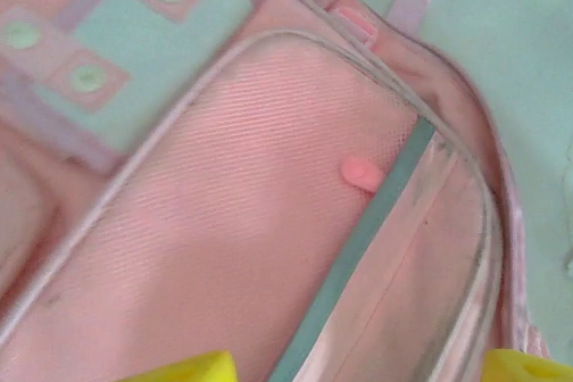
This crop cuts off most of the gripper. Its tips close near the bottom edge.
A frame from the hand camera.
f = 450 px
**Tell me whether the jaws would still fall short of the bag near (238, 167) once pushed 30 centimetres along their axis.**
no

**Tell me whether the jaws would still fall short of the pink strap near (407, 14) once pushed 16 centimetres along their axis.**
yes

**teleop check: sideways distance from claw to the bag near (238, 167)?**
left by 5.1 centimetres

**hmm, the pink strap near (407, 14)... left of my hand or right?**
right

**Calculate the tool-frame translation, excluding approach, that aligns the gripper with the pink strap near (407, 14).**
right by 4.2 centimetres, then up by 5.7 centimetres

